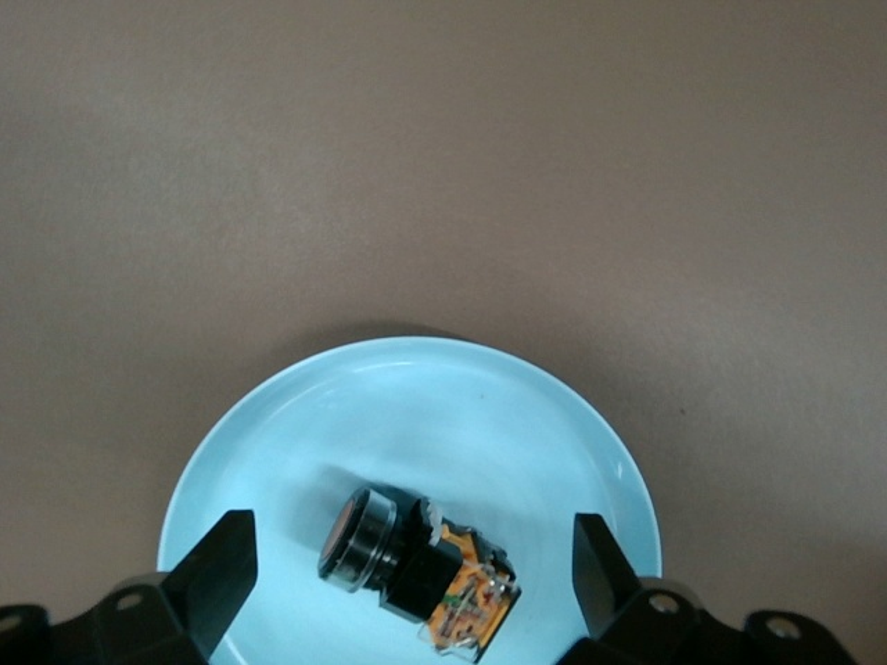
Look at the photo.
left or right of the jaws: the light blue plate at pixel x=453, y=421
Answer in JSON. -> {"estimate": "right"}
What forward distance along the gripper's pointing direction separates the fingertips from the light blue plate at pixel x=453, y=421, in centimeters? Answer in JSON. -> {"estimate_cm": 4.7}
